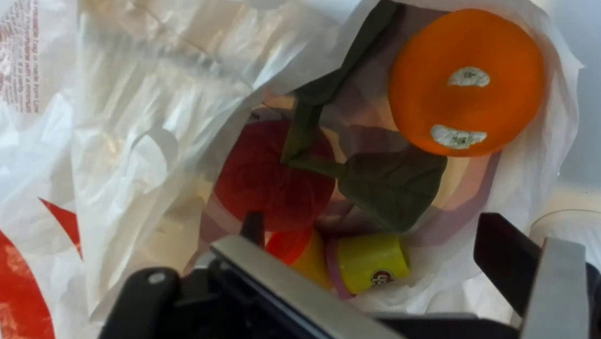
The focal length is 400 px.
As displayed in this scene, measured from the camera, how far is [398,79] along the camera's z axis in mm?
201

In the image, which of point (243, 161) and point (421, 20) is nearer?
point (421, 20)

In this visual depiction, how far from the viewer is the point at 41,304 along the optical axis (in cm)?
21.5

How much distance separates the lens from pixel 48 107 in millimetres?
244

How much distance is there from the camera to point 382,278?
1.007 feet

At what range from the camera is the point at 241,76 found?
0.143 metres

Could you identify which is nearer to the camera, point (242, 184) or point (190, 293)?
point (190, 293)

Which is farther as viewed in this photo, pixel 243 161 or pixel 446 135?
pixel 243 161

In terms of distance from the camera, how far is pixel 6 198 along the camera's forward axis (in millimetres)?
217

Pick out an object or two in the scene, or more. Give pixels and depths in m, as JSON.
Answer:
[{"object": "orange-red lid", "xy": [295, 250], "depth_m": 0.304}, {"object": "bag", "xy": [15, 135], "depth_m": 0.247}, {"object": "orange", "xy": [467, 82], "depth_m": 0.189}, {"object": "dark green leaf", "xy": [394, 185], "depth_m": 0.255}]

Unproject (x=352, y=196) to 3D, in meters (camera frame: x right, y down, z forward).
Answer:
(0.033, 0.017, 0.255)

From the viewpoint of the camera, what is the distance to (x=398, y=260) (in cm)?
30.0

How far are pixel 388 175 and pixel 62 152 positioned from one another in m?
0.192

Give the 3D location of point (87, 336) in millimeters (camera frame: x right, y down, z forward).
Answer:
(-113, 88, 208)

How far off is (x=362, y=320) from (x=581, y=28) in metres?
0.218

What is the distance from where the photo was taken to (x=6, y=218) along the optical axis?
214 mm

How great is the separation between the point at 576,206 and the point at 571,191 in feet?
0.045
